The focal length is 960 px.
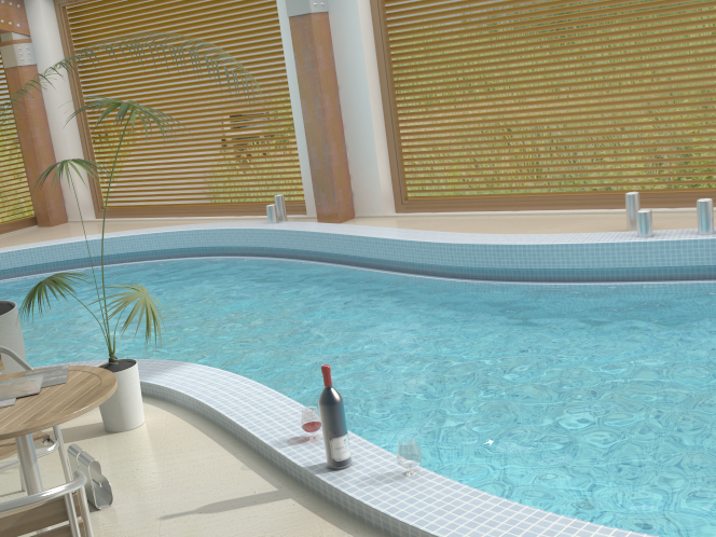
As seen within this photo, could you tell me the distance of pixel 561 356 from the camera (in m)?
5.95

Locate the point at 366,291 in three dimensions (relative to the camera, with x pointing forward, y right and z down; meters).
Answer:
(8.23, 0.07, 0.20)

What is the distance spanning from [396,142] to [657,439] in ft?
20.0

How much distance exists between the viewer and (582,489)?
13.8 ft

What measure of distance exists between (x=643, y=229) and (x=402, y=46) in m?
3.87

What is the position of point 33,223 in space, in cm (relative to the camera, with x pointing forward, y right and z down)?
(1349, -461, -64)

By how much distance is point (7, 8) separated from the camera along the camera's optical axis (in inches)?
494

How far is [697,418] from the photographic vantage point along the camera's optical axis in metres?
4.78

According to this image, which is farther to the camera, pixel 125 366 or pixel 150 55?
pixel 150 55

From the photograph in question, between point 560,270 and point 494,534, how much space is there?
4692 millimetres

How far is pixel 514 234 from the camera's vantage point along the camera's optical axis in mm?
8092

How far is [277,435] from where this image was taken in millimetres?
4359

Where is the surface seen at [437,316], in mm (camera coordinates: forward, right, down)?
(7190, 593, 361)

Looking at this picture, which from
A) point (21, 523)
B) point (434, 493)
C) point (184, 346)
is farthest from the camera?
point (184, 346)

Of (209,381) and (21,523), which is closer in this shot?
(21,523)

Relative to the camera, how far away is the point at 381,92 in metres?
10.2

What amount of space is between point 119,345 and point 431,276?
275 cm

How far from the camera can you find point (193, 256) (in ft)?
35.8

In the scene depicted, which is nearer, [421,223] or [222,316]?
[222,316]

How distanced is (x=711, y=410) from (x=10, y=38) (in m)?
10.8

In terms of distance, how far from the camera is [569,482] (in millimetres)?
4278

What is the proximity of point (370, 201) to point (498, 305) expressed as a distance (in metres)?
3.36

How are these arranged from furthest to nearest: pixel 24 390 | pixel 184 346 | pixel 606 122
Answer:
pixel 606 122 > pixel 184 346 > pixel 24 390
